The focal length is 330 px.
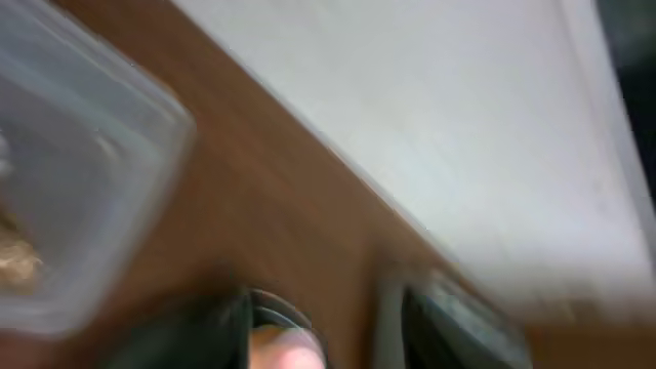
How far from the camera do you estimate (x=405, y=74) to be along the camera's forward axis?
450 millimetres

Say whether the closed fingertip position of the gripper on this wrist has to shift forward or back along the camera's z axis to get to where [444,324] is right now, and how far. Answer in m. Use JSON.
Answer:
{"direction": "back", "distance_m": 0.026}

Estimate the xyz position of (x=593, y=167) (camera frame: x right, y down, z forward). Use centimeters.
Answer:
(42.7, -2.8, 53.1)

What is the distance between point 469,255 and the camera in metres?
0.84

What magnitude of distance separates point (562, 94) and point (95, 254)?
0.56 m

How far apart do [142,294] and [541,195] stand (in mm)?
648

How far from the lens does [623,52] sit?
1.282ft

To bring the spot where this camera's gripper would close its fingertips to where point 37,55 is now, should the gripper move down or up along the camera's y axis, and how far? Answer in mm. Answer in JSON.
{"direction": "up", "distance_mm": 151}

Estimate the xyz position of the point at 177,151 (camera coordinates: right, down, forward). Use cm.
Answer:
(-17.3, -3.9, 38.1)

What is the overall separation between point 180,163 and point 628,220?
0.78 metres

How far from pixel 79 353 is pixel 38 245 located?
95mm

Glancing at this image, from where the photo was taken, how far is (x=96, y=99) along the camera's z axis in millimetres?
329

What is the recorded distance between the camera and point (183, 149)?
1.269ft

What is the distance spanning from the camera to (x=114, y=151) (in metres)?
0.33

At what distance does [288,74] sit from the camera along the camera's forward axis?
0.48 m

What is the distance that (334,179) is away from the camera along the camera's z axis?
0.58 meters

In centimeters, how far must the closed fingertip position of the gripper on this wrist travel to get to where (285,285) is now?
36.9

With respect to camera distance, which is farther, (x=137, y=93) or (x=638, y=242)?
(x=638, y=242)

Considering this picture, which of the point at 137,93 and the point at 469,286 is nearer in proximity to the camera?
the point at 137,93

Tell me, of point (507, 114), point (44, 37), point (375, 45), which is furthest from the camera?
point (507, 114)

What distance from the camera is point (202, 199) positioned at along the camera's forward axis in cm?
38.9

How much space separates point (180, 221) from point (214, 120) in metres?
0.14

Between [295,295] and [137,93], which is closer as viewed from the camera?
[137,93]

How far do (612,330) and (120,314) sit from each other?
1.14 m

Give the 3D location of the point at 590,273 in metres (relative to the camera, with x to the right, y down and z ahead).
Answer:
(0.660, 0.223, 0.829)

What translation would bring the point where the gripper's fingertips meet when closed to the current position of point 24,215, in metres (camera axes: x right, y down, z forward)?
(-0.246, -0.009, 0.172)

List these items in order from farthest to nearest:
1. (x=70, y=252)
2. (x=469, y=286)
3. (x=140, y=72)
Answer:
(x=469, y=286) → (x=140, y=72) → (x=70, y=252)
